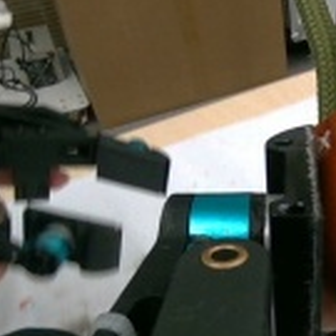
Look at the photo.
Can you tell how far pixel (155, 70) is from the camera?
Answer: 1.927m
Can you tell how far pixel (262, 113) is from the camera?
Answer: 0.539m
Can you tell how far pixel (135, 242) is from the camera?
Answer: 0.404m
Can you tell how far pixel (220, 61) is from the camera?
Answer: 1.956m
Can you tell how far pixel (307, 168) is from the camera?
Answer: 0.091m
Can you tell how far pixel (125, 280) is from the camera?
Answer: 0.371m
